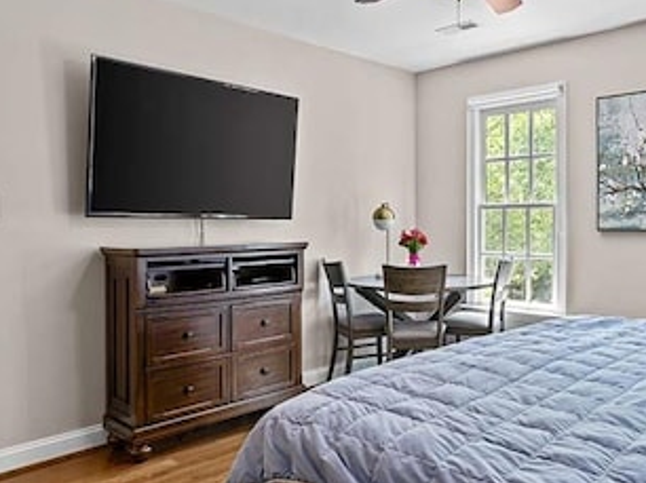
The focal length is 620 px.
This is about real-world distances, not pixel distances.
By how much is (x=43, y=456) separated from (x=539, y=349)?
8.58ft

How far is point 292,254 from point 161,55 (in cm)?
137

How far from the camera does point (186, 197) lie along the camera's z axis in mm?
3836

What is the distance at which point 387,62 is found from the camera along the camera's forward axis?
4.93 m

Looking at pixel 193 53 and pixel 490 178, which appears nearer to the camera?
pixel 193 53

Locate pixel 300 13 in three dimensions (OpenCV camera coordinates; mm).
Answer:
(-98, -1394, 3923)

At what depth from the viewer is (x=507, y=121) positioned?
15.0 feet

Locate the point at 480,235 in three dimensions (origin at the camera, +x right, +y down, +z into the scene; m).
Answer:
(1.26, -0.05, 4.76)

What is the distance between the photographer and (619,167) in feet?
12.3

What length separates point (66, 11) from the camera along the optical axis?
3561 millimetres

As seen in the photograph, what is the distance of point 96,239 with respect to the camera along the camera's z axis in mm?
3691

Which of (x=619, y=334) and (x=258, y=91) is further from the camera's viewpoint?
(x=258, y=91)

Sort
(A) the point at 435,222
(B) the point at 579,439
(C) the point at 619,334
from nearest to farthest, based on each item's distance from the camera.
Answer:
(B) the point at 579,439 < (C) the point at 619,334 < (A) the point at 435,222

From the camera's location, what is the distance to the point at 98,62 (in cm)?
345

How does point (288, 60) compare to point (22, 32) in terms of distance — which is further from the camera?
point (288, 60)

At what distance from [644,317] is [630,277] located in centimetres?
27

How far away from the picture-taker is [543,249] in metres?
4.33

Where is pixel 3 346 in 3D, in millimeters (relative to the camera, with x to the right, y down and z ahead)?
(-1491, 514, 3396)

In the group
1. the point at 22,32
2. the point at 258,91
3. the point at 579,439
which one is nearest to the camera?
the point at 579,439

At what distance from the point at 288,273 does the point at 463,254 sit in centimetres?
154

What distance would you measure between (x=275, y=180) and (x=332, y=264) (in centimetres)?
73

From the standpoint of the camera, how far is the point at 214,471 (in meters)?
3.18

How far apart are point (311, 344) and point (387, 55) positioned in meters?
2.24
